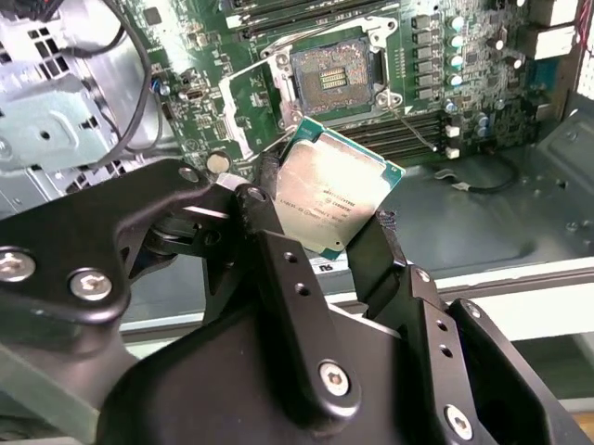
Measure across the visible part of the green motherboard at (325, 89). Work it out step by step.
True size ≈ 30.2 cm
Edge pixels: (161, 89), (544, 89)
Apparent size = 544 - 161 = 383 px
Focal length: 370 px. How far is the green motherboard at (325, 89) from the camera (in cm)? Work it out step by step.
Depth = focal length · true size / apparent size = 370 · 30.2 / 383 = 29.2 cm
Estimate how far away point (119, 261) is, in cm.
6.8
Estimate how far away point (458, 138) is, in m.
0.300
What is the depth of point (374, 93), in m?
0.292
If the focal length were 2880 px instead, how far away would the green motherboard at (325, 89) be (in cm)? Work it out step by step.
Depth = focal length · true size / apparent size = 2880 · 30.2 / 383 = 227.1 cm
